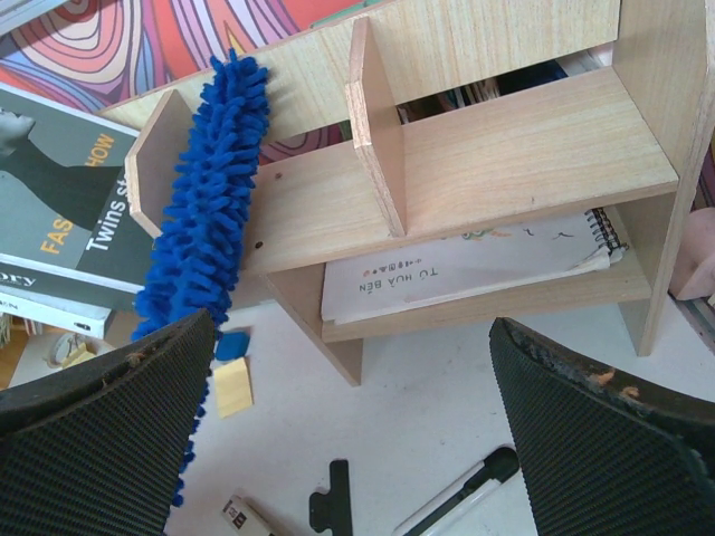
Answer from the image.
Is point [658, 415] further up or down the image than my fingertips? Down.
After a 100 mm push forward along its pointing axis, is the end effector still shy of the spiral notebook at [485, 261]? Yes.
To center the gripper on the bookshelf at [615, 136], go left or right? Right.
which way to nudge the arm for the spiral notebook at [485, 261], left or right Right.
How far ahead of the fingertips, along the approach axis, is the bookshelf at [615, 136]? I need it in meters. 0.201 m.
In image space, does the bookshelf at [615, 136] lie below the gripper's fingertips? No.
